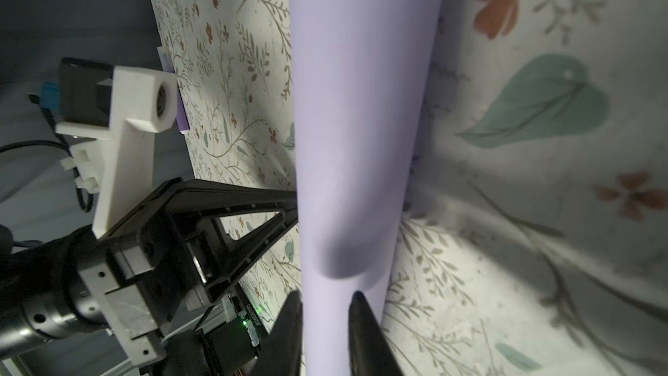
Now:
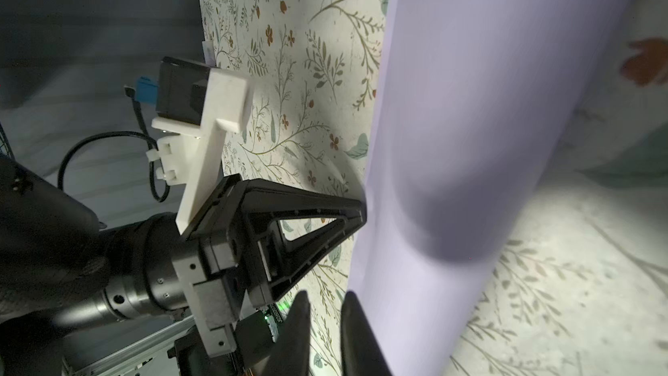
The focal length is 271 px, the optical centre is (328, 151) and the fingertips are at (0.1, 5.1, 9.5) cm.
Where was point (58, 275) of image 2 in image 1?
out of view
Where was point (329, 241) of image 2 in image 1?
[268, 236]
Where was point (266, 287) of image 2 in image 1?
[201, 289]
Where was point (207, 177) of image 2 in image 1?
[132, 181]
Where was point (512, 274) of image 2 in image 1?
[422, 249]
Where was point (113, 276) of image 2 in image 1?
[30, 295]
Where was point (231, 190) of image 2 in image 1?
[165, 193]
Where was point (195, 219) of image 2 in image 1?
[116, 225]
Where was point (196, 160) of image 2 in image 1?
[109, 164]
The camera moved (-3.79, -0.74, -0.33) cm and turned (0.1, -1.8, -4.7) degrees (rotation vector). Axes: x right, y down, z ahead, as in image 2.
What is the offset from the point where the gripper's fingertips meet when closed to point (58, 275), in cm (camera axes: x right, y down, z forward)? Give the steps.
Match in image 1: out of view, so can't triangulate
Depth ≈ 12.6 cm
Right of the camera ≈ -12.6 cm
Down from the camera ≈ 5.4 cm
From the fingertips = (right, down, depth) - fingertips = (-12.6, 5.4, 12.6) - (0.1, 5.1, 9.5) = (-12.7, 0.3, 3.1) cm
Is that point where the fingertips would close? no
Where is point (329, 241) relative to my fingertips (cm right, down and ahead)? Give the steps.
Match in image 1: (268, 236)
Lens distortion: small
Without the rotation = (268, 236) rotated by (-0.1, 1.8, 4.7) degrees = (270, 231)
Shift in x = 270 - 329 = -59 px
Pixels from centre = 270 - 328 = -58 px
Depth = (focal length * move right - pixels from centre * move ahead) / shift = (271 * (-3.79) - (-58) * (-0.33)) / (-59) = (-1027.09 - 19.14) / (-59) = -1046.23 / (-59) = 17.7 cm
Right of the camera ≈ 0.1 cm
Down from the camera ≈ 5.5 cm
From the fingertips = (right, down, depth) - fingertips = (0.1, 5.5, 17.7) - (0.1, 5.1, 9.5) = (0.0, 0.4, 8.2) cm
Is that point where the fingertips would close? no
